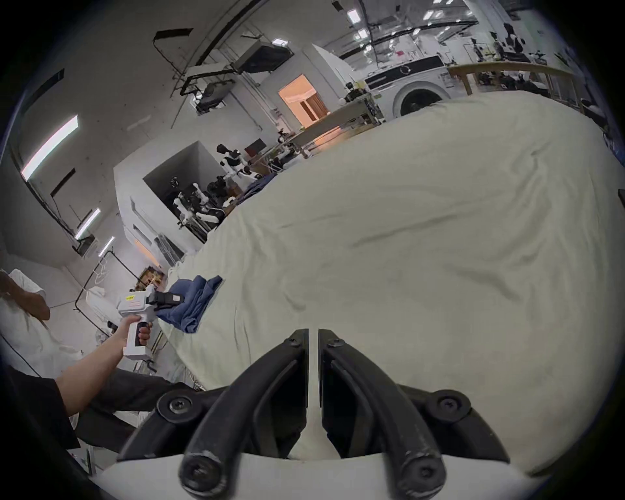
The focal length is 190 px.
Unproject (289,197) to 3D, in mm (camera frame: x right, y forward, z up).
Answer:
(-76, 587, 174)

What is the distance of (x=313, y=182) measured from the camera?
0.556 meters

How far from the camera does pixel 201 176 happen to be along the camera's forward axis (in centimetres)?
477.8

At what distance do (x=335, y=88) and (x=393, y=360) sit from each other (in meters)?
6.532

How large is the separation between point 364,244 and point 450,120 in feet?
1.710

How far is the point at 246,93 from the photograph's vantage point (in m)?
4.291

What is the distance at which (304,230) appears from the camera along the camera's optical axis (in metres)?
0.359

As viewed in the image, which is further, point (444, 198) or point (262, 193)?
point (262, 193)

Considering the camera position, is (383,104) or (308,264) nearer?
(308,264)

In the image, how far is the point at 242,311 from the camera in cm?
29.5

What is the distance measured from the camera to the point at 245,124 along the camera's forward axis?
4974 mm

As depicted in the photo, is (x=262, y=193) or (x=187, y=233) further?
(x=187, y=233)

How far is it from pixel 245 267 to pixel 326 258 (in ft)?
0.736

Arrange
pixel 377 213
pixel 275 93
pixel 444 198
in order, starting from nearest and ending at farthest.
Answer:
pixel 444 198 → pixel 377 213 → pixel 275 93

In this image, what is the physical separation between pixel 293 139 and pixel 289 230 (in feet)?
4.474

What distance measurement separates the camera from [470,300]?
4.46 inches

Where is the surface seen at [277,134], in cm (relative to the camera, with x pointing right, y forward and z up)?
(-113.3, 523.5, 377.4)

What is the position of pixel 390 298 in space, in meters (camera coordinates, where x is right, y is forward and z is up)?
(0.075, 0.165, -0.046)

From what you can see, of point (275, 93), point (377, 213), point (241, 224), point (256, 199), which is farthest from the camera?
point (275, 93)

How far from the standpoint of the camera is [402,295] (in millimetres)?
158

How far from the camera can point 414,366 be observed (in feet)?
0.359

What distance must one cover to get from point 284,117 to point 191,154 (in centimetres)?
331.5

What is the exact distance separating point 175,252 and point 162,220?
789mm
